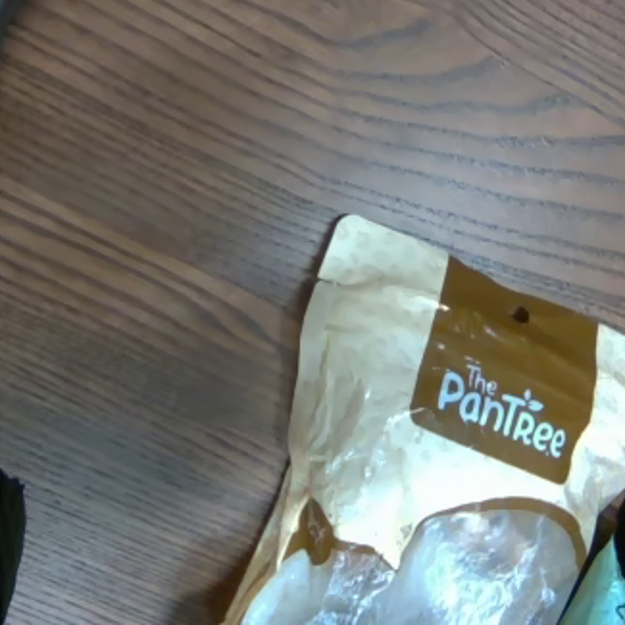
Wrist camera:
Measured left/right from the fingertips, the pouch sits 5.3 cm to the right.
The forward offset of the pouch from the gripper's fingertips along the gripper's pointing direction is 9.8 cm.
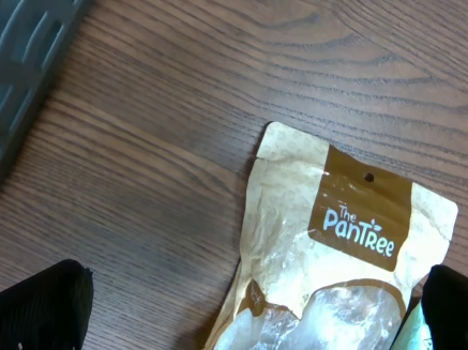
Measured left/right from the fingertips, the pouch at (359, 222) sits 6.8 cm to the right.
The forward offset of the pouch at (359, 222) from the gripper's fingertips along the gripper's pointing direction is 10.8 cm.
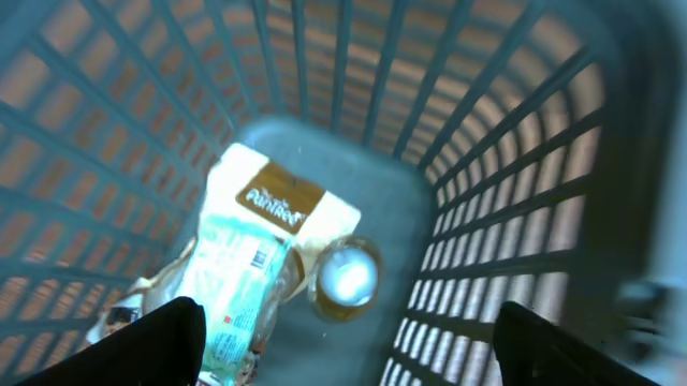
Measured left/right from the fingertips, the teal packet at (242, 290) sits 8.5 cm to the left.
The forward offset of the teal packet at (242, 290) from the gripper's fingertips along the gripper's pointing direction is 15.5 cm.
